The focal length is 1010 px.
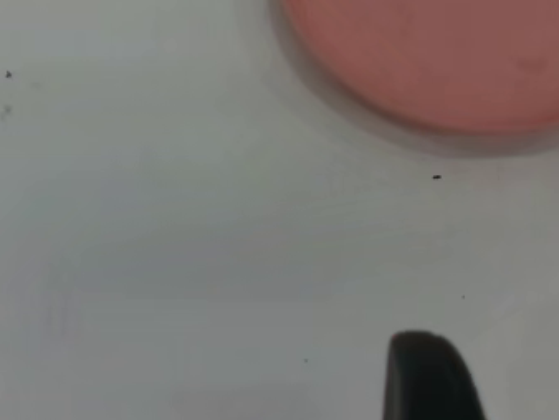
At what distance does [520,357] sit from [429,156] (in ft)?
0.327

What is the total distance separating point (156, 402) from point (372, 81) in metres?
0.181

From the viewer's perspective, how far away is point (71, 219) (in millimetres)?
452

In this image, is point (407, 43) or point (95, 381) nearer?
point (95, 381)

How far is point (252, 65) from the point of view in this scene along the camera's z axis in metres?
0.490

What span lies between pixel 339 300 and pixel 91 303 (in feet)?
0.351

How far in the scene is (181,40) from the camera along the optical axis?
0.495 meters

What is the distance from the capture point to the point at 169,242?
0.449 meters

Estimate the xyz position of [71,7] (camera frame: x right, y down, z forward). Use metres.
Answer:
(-0.104, -0.102, 0.501)

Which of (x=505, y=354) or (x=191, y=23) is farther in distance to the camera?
(x=191, y=23)

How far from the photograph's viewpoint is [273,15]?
50.3 centimetres

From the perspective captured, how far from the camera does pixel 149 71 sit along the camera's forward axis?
19.16 inches

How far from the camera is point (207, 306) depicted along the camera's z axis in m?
0.437

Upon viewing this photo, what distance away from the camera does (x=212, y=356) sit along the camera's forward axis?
0.428 m

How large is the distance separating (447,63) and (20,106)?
20.5 centimetres

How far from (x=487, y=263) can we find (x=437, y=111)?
0.249 ft

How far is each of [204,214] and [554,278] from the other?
0.507ft

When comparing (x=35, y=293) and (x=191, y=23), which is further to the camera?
(x=191, y=23)

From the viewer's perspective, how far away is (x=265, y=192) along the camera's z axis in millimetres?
461

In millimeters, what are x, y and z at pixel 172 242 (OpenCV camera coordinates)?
(-47, 14, 449)

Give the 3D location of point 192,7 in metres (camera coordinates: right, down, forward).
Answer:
(-0.043, -0.102, 0.504)
